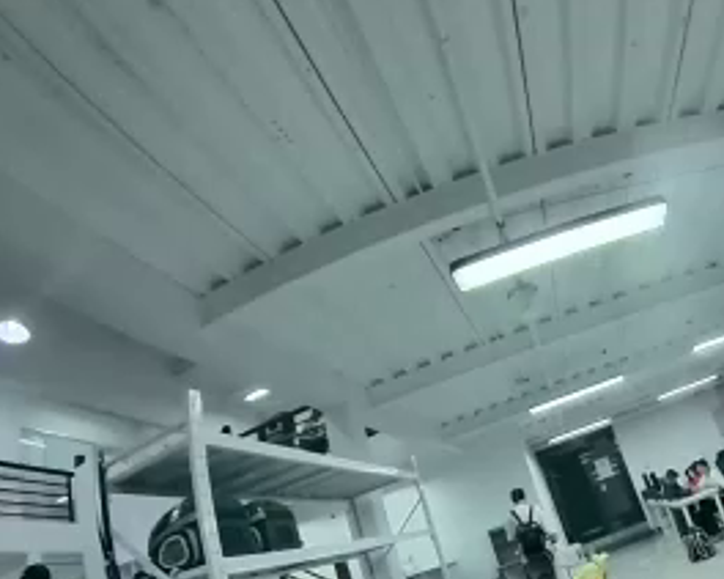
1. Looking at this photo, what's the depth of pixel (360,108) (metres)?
1.800 m
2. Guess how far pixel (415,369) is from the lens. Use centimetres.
394.5 cm
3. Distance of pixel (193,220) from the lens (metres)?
2.164 m
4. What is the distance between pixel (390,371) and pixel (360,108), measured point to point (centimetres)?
261.2 cm
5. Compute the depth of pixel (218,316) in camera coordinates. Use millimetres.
2442 mm
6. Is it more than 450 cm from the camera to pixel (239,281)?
no
